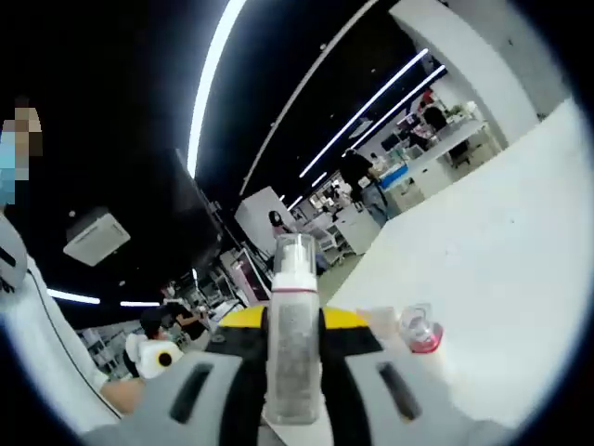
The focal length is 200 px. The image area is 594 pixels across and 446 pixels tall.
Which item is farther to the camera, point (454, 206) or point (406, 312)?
point (454, 206)

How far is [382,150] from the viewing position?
15.572ft

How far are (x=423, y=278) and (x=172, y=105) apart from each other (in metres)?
2.30

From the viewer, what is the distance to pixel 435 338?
0.457ft

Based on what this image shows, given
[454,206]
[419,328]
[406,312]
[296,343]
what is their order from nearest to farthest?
[296,343], [419,328], [406,312], [454,206]

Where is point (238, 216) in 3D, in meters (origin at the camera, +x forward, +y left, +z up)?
(5.174, 1.537, 0.151)

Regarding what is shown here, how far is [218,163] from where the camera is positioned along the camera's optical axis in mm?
3125

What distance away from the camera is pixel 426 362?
5.42 inches

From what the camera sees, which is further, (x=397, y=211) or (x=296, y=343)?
(x=397, y=211)

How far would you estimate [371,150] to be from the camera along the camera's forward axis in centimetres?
497.6

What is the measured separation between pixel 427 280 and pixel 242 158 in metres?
3.57

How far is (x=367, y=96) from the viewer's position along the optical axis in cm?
357.5

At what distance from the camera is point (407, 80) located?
3519 millimetres

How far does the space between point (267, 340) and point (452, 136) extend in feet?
10.56

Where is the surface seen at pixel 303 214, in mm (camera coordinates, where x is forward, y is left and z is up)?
(5599, -225, 213)

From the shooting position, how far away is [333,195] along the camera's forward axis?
16.631ft

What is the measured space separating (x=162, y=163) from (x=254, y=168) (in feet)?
7.44
